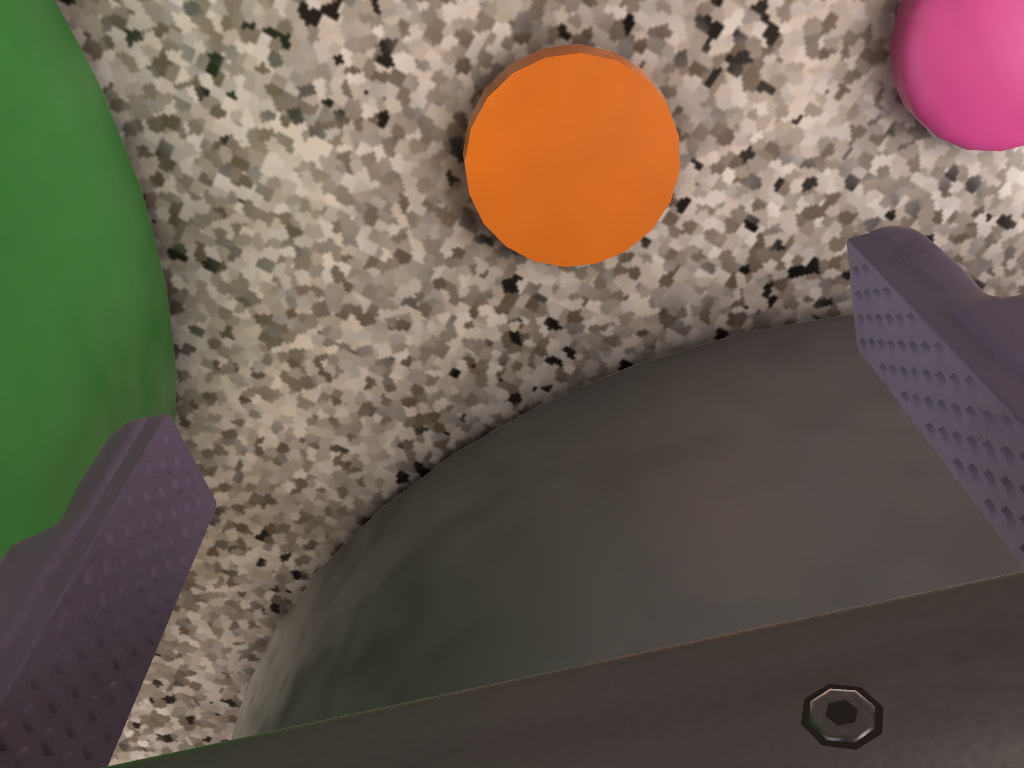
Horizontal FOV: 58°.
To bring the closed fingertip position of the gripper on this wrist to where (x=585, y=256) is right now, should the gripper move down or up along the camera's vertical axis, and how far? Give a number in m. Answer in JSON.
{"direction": "up", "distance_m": 0.039}

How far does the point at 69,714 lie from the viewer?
111 millimetres

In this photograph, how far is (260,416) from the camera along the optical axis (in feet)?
1.095

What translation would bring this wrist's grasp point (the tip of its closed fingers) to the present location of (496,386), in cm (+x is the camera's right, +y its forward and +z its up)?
(-0.5, 17.7, -0.2)

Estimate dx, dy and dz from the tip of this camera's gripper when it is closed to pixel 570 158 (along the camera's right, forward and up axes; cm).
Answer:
(1.8, 12.3, 6.6)

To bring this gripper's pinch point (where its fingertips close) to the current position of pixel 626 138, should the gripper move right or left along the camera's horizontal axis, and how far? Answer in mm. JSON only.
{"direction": "right", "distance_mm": 34}

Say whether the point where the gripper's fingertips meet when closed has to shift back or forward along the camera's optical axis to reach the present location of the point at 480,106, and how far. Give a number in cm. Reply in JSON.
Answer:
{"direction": "forward", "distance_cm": 11.8}

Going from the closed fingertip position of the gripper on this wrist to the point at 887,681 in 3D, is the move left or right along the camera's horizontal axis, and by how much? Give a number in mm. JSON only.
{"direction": "right", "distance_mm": 24}

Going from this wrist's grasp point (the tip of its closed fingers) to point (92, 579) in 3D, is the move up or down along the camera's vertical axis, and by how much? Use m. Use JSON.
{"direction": "down", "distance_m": 0.026}

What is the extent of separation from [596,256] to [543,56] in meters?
0.062

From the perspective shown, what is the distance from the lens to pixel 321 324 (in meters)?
0.317

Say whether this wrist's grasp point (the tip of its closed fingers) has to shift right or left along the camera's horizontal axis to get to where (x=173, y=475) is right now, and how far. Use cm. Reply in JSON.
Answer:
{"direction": "left", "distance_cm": 5.4}

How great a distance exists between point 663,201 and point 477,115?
62mm

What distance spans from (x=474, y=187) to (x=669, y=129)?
60 millimetres

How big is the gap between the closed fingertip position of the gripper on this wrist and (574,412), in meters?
0.161

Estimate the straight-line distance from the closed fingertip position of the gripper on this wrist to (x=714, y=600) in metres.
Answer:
0.093

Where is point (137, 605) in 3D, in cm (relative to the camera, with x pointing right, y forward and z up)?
(-5.2, 13.0, -3.1)

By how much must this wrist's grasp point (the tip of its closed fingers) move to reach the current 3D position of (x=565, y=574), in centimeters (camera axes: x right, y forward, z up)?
(1.5, 9.3, -5.1)

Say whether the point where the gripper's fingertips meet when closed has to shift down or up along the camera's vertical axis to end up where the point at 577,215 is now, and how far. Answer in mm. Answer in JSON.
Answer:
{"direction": "up", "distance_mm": 51}

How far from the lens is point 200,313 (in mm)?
314
